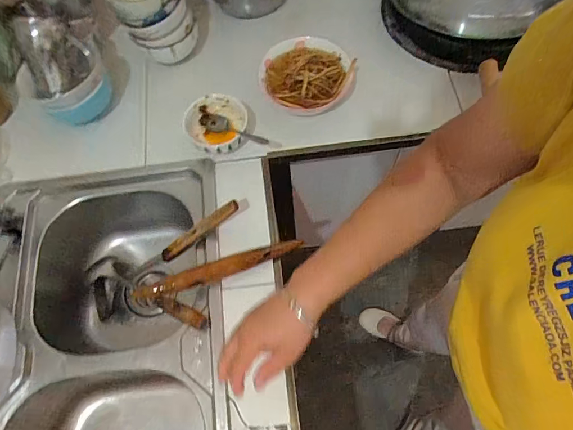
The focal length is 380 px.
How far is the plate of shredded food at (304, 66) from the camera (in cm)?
71.1
